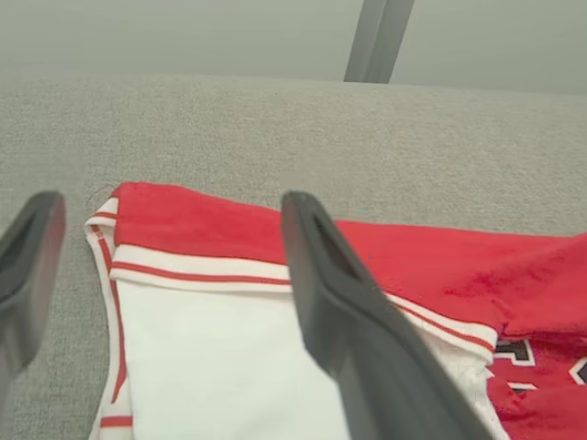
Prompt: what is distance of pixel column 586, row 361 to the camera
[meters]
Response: Its depth is about 0.281 m.

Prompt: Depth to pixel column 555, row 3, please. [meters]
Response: It's roughly 0.863 m from the lens.

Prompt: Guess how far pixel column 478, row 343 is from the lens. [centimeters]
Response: Looks like 23.7 cm.

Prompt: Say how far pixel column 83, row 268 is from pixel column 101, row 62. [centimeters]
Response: Just about 57.8 cm.

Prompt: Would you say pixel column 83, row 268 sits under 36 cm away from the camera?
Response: Yes.

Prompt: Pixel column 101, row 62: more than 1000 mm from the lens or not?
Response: No.

